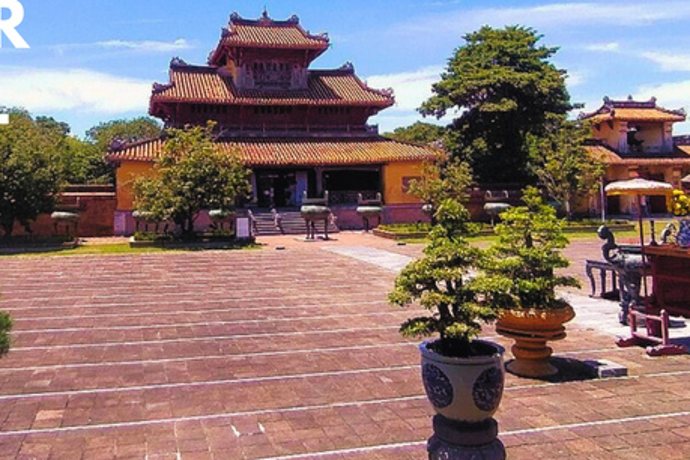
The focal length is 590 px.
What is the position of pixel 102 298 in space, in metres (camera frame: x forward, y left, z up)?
(12.98, 5.11, -1.46)

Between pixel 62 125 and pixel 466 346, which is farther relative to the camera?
pixel 62 125

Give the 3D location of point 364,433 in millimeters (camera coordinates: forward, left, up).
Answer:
(5361, -186, -1852)

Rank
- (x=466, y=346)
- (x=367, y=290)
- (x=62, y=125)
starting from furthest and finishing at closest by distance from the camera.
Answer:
1. (x=62, y=125)
2. (x=367, y=290)
3. (x=466, y=346)

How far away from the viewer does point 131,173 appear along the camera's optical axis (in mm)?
30705

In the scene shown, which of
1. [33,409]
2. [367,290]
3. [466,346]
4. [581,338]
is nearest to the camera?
[466,346]

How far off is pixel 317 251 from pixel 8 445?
16221 millimetres

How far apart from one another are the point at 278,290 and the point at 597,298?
6.95 meters

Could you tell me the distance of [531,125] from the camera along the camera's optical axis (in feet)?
117

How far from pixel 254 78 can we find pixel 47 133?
2014 cm

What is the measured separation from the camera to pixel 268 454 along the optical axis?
16.3ft

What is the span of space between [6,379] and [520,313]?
20.3 ft

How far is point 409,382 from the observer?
22.7 feet

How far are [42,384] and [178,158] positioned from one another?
19.5m

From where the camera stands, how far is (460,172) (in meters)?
30.1

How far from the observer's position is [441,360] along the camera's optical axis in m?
3.56

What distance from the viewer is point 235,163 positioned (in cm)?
2543

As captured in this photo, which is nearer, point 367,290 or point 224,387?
point 224,387

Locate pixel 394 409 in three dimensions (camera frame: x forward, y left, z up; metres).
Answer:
(5.99, -0.51, -1.83)

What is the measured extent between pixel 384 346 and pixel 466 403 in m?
5.19

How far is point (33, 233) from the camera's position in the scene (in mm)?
29098

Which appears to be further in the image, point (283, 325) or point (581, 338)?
point (283, 325)

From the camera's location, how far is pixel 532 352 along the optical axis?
22.4 feet
